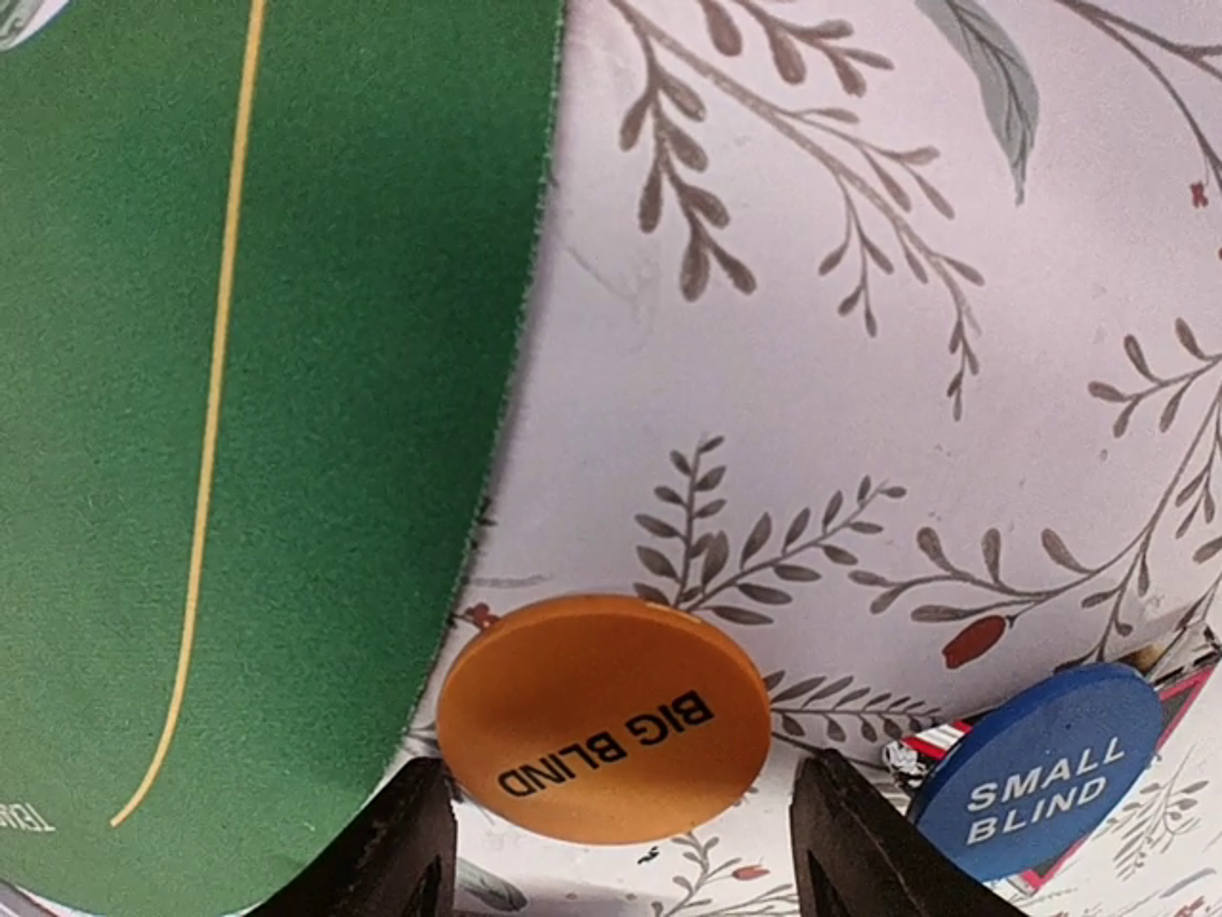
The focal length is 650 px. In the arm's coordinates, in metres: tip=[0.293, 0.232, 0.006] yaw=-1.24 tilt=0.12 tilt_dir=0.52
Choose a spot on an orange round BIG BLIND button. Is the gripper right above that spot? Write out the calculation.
Orange round BIG BLIND button: pixel (604, 717)
Spot straight below the gripper: (623, 787)
Gap right in the image ≈ -0.002 m
Gap up in the image ≈ 0.019 m
Image right, in the arm's axes = (cos(yaw), sin(yaw)) = (cos(-1.24), sin(-1.24)) = (0.325, -0.946)
Image up, in the arm's axes = (-sin(yaw), cos(yaw)) = (0.946, 0.325)
Move = gap right × image right + gap up × image up = -0.002 × (0.325, -0.946) + 0.019 × (0.946, 0.325) = (0.017, 0.008) m
New position = tip + move = (0.293, 0.232) + (0.017, 0.008) = (0.310, 0.240) m
Length of the move = √(0.017² + 0.008²) = 0.019 m
Lined up (within 0.02 m)? 0.019 < 0.02, so yes
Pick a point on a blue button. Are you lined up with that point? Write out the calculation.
Blue button: pixel (1045, 765)
Spot straight below the gripper: (623, 787)
Gap right in the image ≈ 0.065 m
Gap up in the image ≈ 0.010 m
Image right, in the arm's axes = (cos(yaw), sin(yaw)) = (cos(-1.24), sin(-1.24)) = (0.325, -0.946)
Image up, in the arm's axes = (-sin(yaw), cos(yaw)) = (0.946, 0.325)
Move = gap right × image right + gap up × image up = 0.065 × (0.325, -0.946) + 0.010 × (0.946, 0.325) = (0.031, -0.058) m
New position = tip + move = (0.293, 0.232) + (0.031, -0.058) = (0.324, 0.174) m
Length of the move = √(0.031² + (-0.058)²) = 0.066 m
Lined up (within 0.02 m)? 0.066 ≥ 0.02, so no
